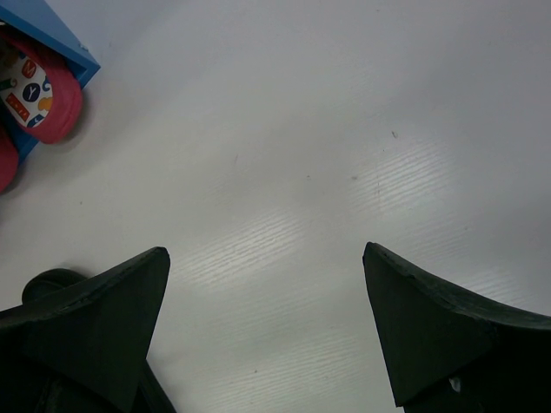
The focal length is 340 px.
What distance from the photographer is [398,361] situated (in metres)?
0.108

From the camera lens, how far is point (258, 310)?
34.7 cm

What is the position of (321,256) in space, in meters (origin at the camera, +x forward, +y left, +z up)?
(0.334, -0.045, -0.049)

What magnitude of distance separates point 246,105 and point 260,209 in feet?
0.374

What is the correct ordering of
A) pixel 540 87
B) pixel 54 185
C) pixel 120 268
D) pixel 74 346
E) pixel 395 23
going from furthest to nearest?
pixel 54 185
pixel 395 23
pixel 540 87
pixel 120 268
pixel 74 346

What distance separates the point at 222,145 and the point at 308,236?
0.445ft

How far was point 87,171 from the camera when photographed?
42.5 cm

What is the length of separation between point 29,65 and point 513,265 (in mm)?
545

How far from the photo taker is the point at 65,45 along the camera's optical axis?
0.386 meters

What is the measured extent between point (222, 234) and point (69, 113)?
0.230 metres

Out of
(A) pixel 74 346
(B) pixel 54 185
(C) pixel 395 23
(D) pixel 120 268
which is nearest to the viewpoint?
(A) pixel 74 346

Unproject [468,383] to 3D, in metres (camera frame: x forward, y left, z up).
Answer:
(0.068, -0.039, -0.036)

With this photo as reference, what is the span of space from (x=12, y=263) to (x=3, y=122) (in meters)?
0.184

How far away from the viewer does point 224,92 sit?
379 mm

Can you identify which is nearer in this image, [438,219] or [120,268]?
[120,268]

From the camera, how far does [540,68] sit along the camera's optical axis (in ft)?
0.966

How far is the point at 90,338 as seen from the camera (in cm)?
8.7

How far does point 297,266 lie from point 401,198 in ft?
0.390

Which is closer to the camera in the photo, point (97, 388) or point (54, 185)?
point (97, 388)

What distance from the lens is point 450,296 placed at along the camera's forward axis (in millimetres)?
87

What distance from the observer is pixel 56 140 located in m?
0.405

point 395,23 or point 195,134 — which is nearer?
point 395,23

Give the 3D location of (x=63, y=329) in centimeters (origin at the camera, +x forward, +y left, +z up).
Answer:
(7.6, 4.8, -2.8)
